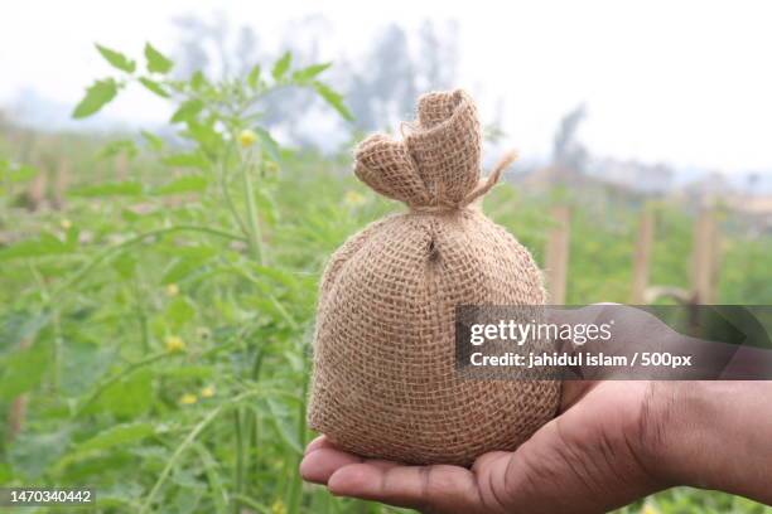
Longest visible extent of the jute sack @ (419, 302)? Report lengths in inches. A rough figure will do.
around 6 inches
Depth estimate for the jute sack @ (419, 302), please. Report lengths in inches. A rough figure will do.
around 22 inches
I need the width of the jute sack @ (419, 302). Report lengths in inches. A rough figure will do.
around 4 inches
